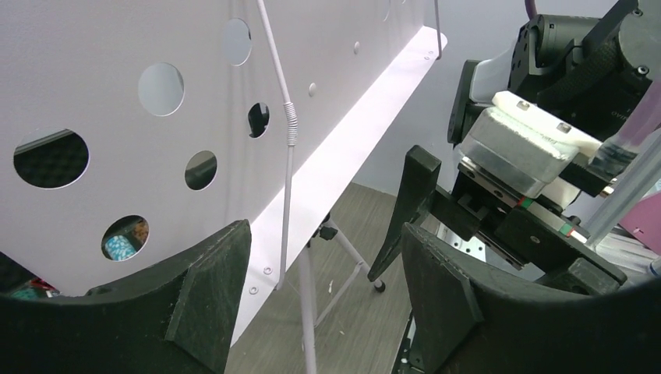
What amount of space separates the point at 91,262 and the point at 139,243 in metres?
0.019

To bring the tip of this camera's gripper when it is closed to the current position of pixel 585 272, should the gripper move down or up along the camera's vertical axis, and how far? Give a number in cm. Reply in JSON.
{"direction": "down", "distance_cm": 2.5}

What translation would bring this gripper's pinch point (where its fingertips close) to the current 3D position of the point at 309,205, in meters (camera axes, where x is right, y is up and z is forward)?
(-0.011, 0.007, 0.071)

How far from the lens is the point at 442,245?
0.111 m

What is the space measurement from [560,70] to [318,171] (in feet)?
0.629

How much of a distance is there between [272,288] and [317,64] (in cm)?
14.2

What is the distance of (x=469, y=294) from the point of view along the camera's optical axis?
78mm

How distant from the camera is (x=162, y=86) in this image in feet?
0.416

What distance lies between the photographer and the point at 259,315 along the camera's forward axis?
0.598 m

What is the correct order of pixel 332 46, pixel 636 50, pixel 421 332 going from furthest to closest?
pixel 332 46
pixel 636 50
pixel 421 332

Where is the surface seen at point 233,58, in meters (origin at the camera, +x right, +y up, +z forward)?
(-0.044, 0.059, 0.153)

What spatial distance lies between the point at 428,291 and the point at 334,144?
161 mm

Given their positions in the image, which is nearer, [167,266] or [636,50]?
[167,266]

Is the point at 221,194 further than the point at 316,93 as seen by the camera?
No

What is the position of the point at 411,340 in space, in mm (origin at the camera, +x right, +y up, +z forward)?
(137, -258, 569)

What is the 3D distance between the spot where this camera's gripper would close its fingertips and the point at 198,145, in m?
0.068

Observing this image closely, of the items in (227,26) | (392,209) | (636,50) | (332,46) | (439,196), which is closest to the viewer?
(227,26)

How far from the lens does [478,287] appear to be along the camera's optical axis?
7.5 cm

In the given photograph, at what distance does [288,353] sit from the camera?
553mm

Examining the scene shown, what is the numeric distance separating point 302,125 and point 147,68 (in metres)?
0.114

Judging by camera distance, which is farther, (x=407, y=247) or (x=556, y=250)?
(x=556, y=250)

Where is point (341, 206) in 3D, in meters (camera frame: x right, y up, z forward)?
(0.025, -0.044, 0.787)

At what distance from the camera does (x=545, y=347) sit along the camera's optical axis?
0.055 meters

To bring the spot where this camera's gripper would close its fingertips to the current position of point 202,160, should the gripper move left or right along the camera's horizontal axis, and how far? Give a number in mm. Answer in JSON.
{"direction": "left", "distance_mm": 56}

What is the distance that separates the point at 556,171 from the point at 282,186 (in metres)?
0.152

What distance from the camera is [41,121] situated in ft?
0.320

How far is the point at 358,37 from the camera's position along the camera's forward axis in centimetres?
25.4
